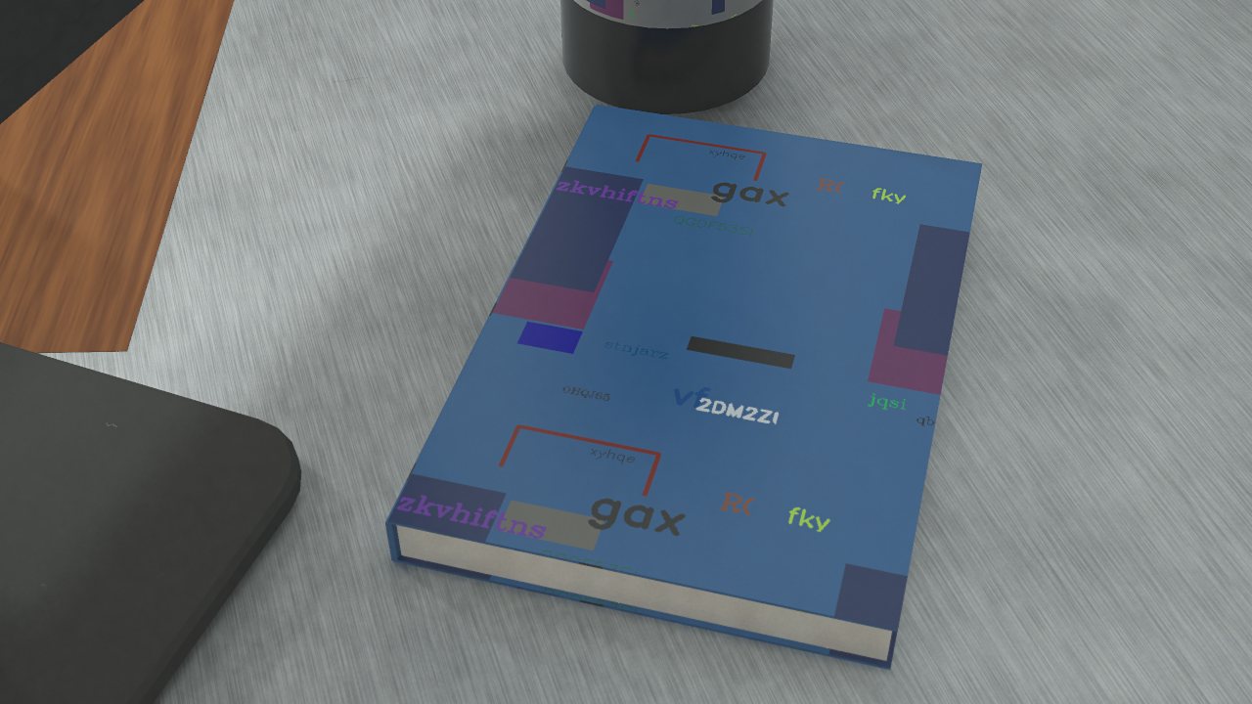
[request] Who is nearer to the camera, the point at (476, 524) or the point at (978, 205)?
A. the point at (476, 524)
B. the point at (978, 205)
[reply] A. the point at (476, 524)
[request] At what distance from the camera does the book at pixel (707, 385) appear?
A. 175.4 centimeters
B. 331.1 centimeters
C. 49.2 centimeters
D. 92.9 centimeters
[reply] C. 49.2 centimeters
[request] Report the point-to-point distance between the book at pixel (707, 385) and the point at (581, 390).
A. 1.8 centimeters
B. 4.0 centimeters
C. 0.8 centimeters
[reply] B. 4.0 centimeters
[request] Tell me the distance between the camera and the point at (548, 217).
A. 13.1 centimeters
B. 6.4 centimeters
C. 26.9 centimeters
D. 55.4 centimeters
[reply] D. 55.4 centimeters
